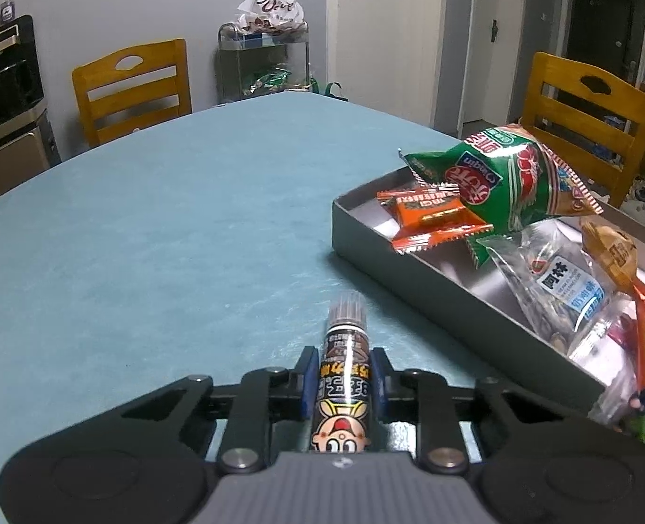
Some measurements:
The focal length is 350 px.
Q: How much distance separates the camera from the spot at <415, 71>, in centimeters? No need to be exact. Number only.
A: 209
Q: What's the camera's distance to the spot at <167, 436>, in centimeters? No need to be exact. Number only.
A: 6
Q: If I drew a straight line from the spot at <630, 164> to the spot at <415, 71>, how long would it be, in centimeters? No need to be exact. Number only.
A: 179
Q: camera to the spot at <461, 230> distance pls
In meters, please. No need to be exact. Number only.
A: 0.18
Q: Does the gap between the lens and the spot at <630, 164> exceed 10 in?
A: yes
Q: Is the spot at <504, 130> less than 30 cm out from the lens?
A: yes
